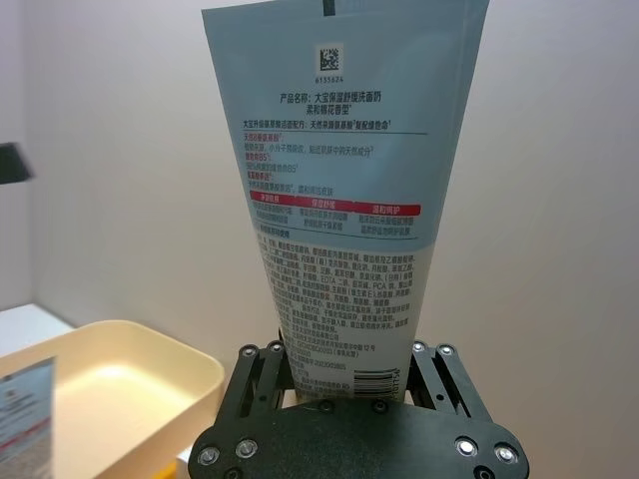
Would you say the tube @ (339,199) lies more than 0.2 m from where the camera is? Return a boolean.
Answer:
False
distance from camera to the surface at (535,90), in meters?
Answer:
0.303
Compare the surface at (88,366) with the surface at (452,455): which one is closer to the camera?
Answer:
surface at (452,455)
Tell me if the surface at (336,70) is farther away than the surface at (574,26). Return a boolean.
Answer:
False
What depth does the camera see the surface at (397,248) at, in meters?
Answer:
0.106
what depth is the surface at (233,447) at
(Unit: meters)
Answer:
0.110
The tube @ (339,199) and the surface at (397,248): distance, in meters?
Answer:
0.021
In the actual world, the surface at (574,26) is how far from the surface at (233,447), in meters?
Answer:
0.347
